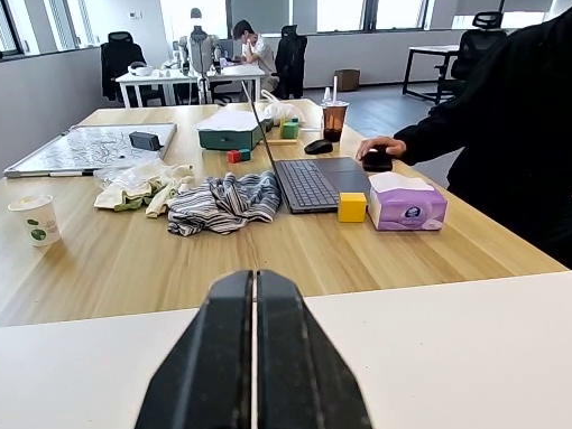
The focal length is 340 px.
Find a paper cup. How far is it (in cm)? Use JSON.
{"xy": [35, 210], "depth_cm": 49.8}
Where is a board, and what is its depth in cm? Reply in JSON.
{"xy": [84, 148], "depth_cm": 86.0}
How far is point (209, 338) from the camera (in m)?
0.066
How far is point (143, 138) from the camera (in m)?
0.839
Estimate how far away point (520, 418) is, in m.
0.288
